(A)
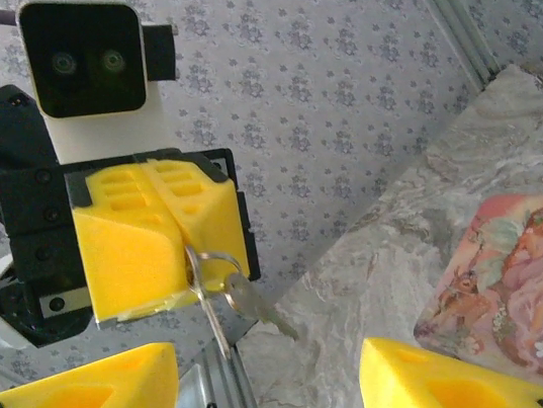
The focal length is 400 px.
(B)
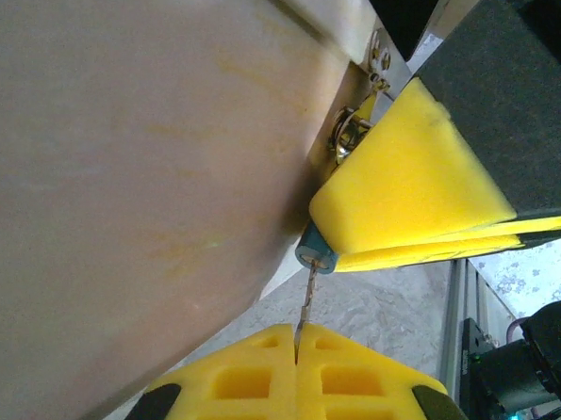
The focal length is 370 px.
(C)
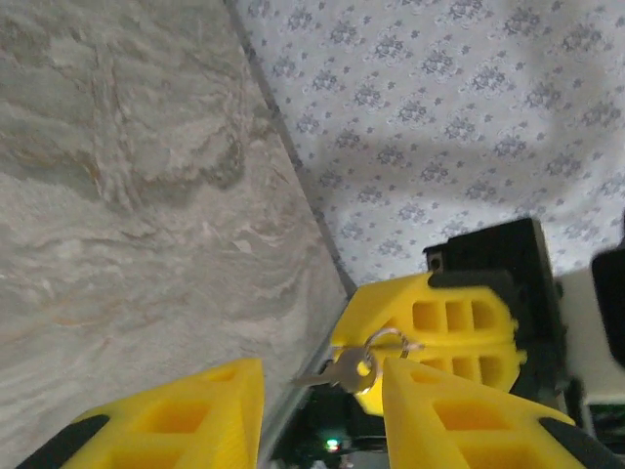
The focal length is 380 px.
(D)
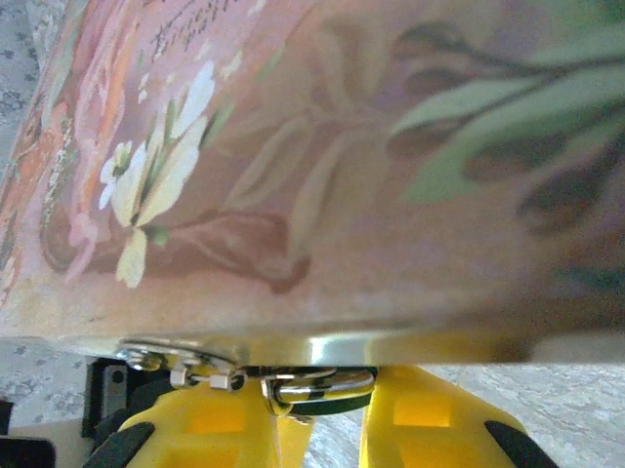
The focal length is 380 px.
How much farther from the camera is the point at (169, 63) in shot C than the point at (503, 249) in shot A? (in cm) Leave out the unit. 13.8
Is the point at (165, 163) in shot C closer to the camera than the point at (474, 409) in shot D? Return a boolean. False
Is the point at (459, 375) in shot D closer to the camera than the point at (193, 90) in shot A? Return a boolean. True
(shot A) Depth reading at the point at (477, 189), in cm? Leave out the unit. 55.5
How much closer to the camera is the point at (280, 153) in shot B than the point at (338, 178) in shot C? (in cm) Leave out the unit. 66.1
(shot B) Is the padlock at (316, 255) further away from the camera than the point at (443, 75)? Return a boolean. True
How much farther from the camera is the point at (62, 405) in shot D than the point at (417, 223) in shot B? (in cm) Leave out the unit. 51.1
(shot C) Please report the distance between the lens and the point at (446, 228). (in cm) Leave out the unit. 69.4
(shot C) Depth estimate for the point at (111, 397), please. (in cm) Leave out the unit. 33.4
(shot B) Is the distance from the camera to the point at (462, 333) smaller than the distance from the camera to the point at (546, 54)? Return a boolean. False
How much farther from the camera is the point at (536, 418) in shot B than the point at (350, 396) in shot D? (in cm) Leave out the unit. 32.4
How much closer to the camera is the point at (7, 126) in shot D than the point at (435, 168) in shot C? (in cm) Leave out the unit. 16.6
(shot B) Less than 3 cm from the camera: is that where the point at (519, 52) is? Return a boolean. False
